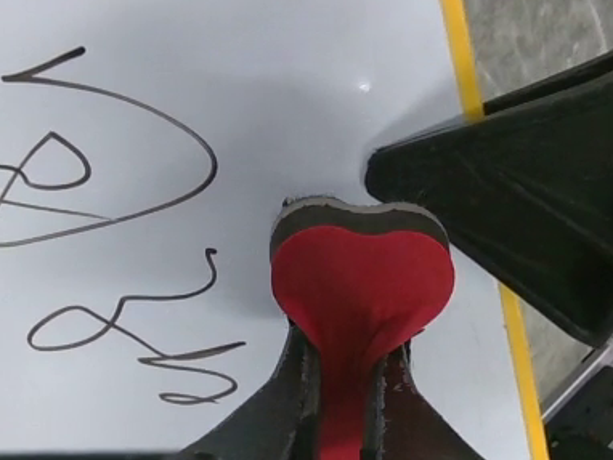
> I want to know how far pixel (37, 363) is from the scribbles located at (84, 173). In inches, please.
2.9 inches
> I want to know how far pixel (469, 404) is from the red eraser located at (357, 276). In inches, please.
4.2 inches
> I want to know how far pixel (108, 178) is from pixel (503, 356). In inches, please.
5.4 inches
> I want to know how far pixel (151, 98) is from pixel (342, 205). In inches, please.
3.3 inches
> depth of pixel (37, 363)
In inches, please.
9.0 inches
